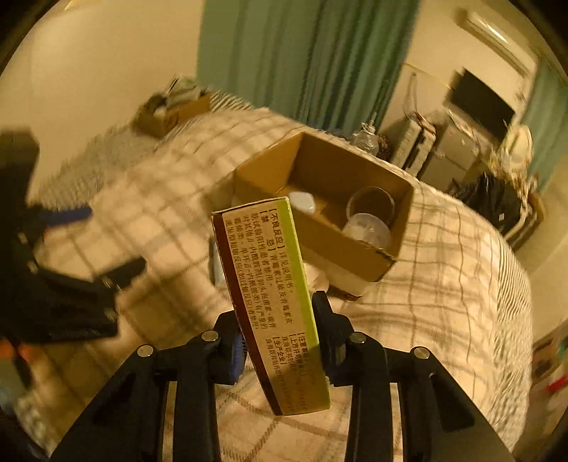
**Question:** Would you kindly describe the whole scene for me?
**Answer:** This is an indoor room seen from above a dark gripper, with a cream plaid cover spread across the middle. An open brown box with a few items inside stands on the cover, and a printed carton is in front of it. Green curtains hang in the background, and another dark mechanical device is at the left edge.

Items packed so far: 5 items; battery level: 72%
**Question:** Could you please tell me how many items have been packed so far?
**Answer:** So far, 5 items have been packed.

**Question:** So how far away from us is the spot at <348, 348> in this picture? (Unit: cm) Use a full sentence.
**Answer:** The distance between the lens and the spot at <348, 348> is 7.5 cm.

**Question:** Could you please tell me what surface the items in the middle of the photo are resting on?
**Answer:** They are resting on what looks like a bed or padded surface covered with a cream plaid cloth.

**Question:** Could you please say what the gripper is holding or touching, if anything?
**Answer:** The gripper is holding a printed carton with a yellowish-green side and a dark red edge between its black fingers.

